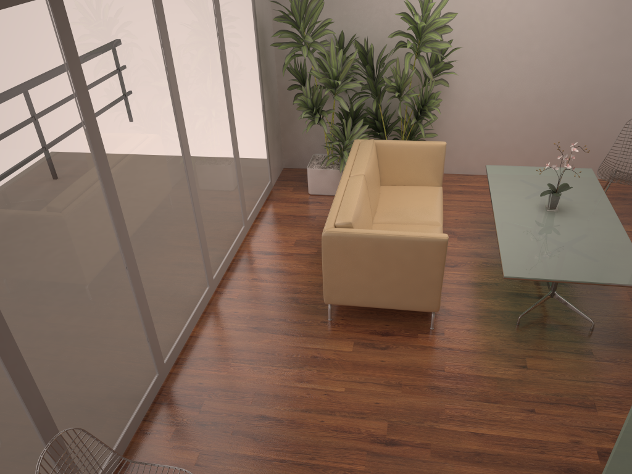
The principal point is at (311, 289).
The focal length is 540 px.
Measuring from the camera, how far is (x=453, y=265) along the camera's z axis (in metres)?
4.79

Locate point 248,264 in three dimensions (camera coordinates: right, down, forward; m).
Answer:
(-0.58, -0.23, 4.96)

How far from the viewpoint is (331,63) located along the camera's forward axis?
504 centimetres

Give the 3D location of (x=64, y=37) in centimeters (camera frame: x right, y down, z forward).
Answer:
(-112, -114, 247)

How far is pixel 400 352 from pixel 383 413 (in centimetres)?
59

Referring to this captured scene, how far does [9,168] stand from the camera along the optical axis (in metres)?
2.21

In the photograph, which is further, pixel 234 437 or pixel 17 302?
pixel 234 437

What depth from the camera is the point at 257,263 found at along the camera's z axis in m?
4.96

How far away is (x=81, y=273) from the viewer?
2.74 m

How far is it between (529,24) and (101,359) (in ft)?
16.4

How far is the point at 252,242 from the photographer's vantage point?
5269mm

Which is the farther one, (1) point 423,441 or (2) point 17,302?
(1) point 423,441

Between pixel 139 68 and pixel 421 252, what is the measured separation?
2109 millimetres

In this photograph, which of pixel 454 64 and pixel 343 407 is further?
pixel 454 64

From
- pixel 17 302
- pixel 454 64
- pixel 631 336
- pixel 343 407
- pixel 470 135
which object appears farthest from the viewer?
pixel 470 135

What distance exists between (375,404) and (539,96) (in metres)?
4.00

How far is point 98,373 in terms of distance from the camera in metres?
2.97

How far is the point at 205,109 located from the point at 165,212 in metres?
1.02

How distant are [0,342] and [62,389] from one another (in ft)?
1.71

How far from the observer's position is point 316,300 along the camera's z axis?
14.7 feet

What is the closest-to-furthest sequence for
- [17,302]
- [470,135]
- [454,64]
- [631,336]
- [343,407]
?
1. [17,302]
2. [343,407]
3. [631,336]
4. [454,64]
5. [470,135]

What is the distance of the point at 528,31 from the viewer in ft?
17.5

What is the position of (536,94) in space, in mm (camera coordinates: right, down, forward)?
(2336, -2029, 5663)
